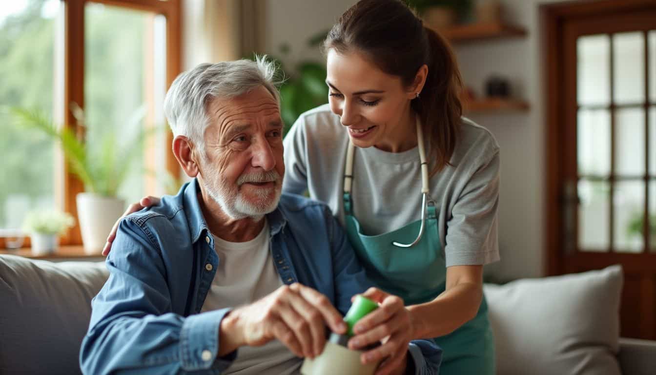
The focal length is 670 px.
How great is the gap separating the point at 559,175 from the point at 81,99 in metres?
3.24

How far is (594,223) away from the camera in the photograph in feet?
15.5

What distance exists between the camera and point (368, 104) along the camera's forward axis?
155 cm

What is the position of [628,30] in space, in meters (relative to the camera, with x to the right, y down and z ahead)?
(2.04, -1.07, 4.53)

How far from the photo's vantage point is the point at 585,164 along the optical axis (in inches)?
186

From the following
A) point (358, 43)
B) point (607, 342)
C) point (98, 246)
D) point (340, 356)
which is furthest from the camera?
point (98, 246)

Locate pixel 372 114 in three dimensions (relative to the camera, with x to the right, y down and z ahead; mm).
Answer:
(102, -169, 1547)

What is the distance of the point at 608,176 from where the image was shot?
4652mm

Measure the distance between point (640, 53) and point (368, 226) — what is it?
3549 mm

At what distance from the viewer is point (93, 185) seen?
12.0 ft

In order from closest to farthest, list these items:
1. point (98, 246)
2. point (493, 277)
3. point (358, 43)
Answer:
point (358, 43) < point (98, 246) < point (493, 277)

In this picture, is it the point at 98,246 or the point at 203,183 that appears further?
the point at 98,246

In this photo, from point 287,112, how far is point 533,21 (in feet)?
6.29

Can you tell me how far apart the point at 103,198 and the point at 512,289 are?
2.21 m

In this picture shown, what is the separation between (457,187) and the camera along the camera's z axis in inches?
65.9

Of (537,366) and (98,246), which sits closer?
(537,366)

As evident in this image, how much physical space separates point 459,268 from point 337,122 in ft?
1.72

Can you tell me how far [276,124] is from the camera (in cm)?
162

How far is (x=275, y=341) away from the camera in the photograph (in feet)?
5.11

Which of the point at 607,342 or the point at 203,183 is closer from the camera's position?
the point at 203,183

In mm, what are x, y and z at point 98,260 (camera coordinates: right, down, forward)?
(-1253, 401, 3648)

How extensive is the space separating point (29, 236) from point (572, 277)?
9.43ft

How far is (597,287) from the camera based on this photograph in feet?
8.23
